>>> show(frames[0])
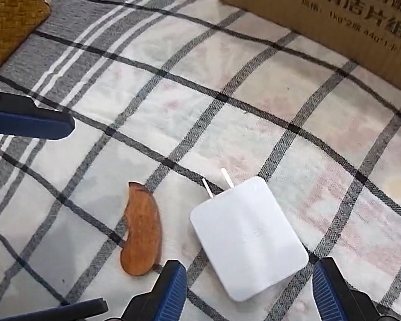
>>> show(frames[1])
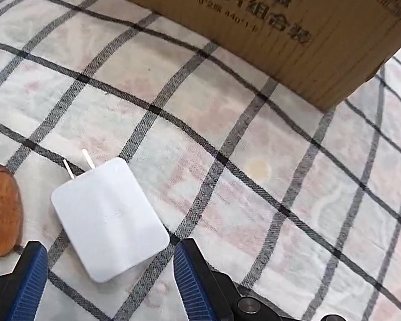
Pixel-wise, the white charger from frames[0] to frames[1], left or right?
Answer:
Left
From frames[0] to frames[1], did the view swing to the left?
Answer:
No
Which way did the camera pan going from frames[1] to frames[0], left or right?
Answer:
Left
